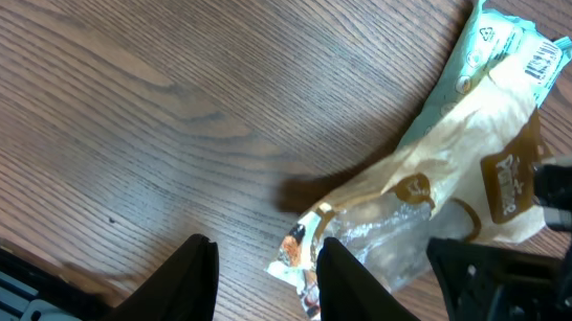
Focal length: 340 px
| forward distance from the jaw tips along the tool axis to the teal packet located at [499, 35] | 16.6 cm |
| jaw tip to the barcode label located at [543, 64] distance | 24.8 cm |
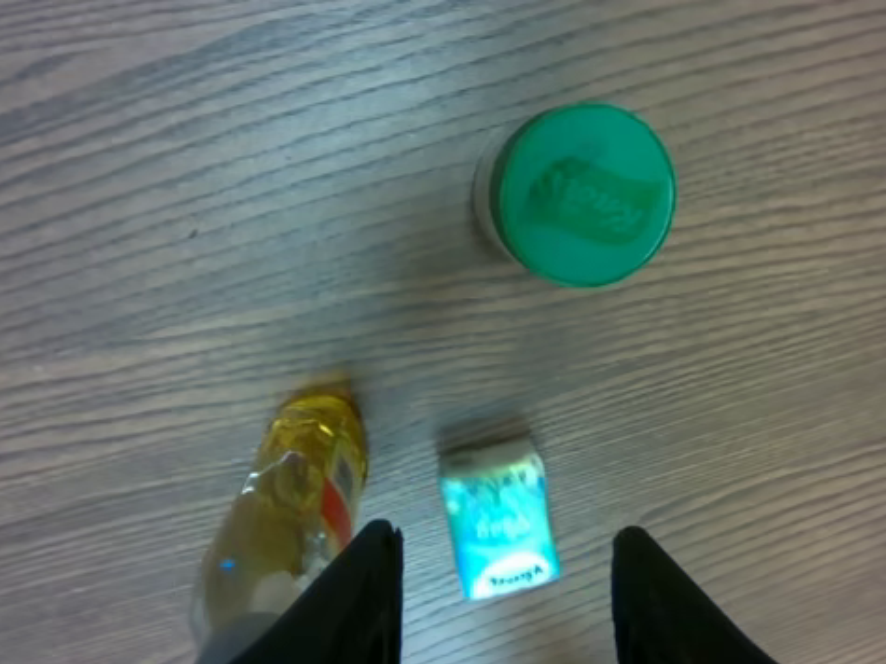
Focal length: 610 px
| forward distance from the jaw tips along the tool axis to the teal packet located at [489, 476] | 17.2 cm |
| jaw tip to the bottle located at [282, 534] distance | 13.1 cm |
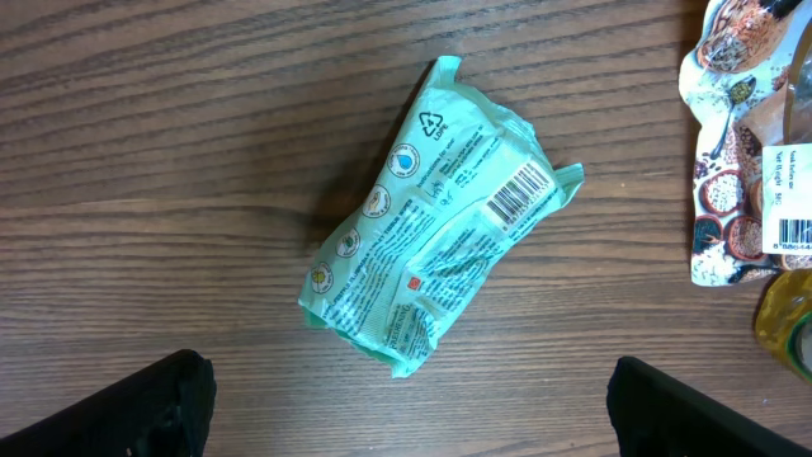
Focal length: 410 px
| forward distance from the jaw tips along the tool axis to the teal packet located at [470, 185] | 8.3 cm |
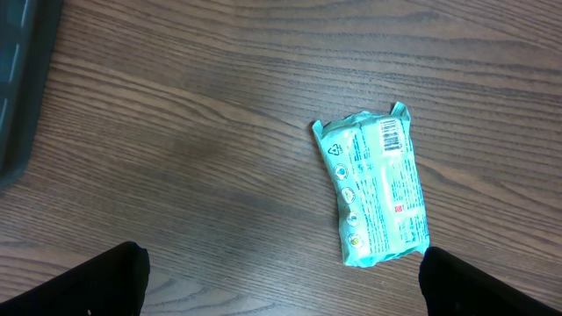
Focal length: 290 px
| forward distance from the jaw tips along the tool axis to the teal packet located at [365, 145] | 13.4 cm |
